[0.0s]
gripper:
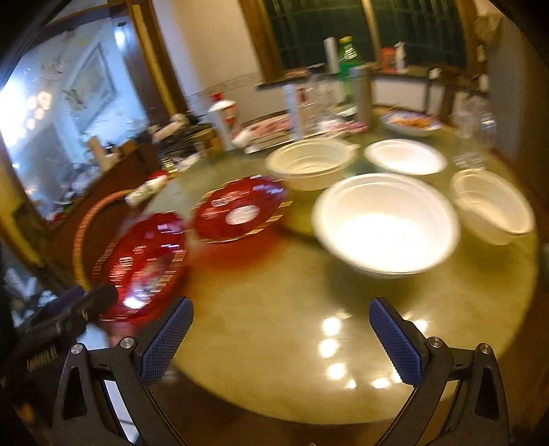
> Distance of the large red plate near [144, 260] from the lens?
321 millimetres
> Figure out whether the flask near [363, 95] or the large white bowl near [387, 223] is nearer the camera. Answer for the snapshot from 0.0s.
The large white bowl
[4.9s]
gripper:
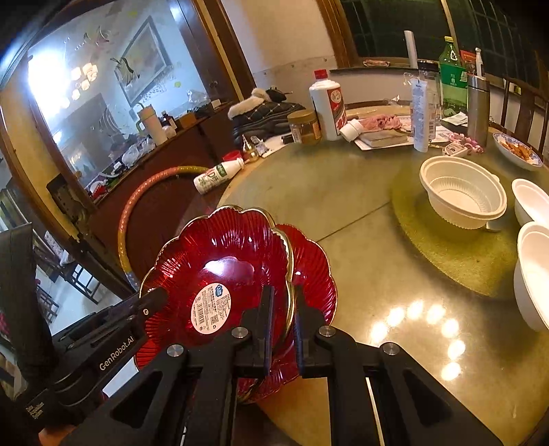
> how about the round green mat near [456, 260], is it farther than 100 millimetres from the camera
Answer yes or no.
Yes
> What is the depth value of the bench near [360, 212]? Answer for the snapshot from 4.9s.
326 millimetres
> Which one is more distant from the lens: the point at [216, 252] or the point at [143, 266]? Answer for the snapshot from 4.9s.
The point at [143, 266]
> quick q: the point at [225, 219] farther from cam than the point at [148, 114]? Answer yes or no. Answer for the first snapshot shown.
No
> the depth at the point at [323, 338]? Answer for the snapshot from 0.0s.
215 millimetres
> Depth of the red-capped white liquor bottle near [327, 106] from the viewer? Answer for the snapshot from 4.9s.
416 millimetres
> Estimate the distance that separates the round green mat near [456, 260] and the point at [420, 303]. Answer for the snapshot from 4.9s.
74 millimetres
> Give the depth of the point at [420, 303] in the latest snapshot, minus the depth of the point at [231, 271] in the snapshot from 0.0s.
-110 millimetres
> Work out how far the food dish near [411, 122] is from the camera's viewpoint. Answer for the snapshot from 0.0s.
473 millimetres
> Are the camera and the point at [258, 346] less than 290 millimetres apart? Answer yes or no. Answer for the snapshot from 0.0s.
Yes
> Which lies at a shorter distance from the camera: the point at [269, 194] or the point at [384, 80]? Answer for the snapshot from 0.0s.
The point at [269, 194]
